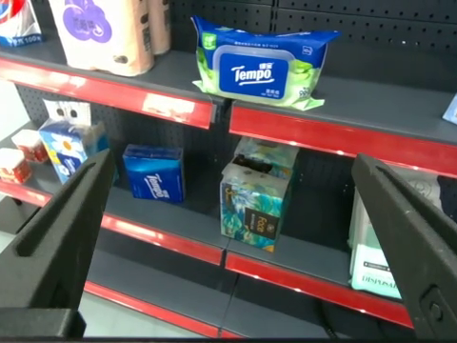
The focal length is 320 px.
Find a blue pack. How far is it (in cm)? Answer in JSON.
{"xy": [153, 163], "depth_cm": 78.1}
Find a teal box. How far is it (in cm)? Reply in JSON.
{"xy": [253, 191], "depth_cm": 62.3}
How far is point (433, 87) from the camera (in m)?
0.50
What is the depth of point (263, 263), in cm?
71.6
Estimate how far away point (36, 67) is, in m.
0.58
